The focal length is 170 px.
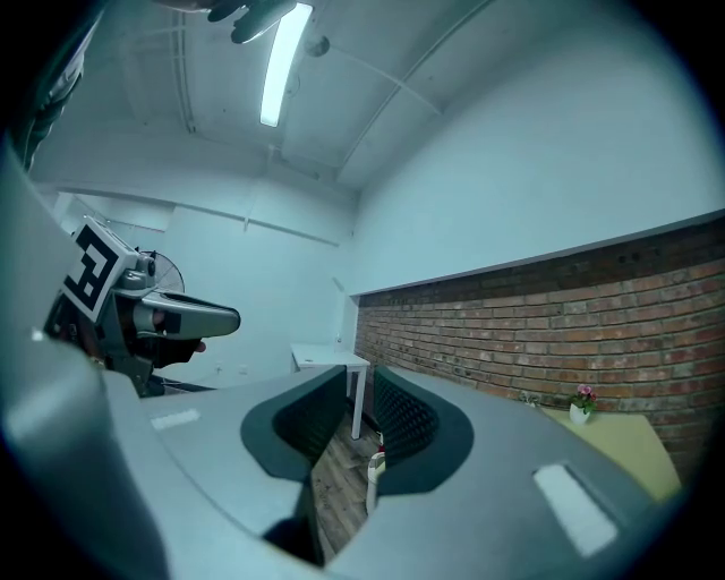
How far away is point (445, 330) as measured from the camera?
1056 mm

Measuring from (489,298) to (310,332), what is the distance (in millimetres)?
1845

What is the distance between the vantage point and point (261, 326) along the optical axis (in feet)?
5.701

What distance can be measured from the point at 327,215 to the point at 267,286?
125.0 centimetres

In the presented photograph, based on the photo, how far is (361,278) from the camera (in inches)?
76.83

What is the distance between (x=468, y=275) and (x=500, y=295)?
0.241 m

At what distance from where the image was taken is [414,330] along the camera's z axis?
4.301 ft

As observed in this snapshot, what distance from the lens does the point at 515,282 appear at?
0.717 m

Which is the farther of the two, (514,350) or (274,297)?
(274,297)

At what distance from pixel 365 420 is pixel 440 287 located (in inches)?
62.92

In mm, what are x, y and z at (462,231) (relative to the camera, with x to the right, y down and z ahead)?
(592, -314, 910)

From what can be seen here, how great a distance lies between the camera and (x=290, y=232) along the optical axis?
6.720 ft

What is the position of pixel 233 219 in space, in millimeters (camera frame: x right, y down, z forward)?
(-1589, -802, 1734)

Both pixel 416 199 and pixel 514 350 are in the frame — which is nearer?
pixel 514 350

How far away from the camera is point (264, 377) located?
1.660 m

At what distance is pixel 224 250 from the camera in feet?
5.428

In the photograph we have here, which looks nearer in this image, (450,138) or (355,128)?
(450,138)

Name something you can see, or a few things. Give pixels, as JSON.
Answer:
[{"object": "brick wall", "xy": [545, 330]}]
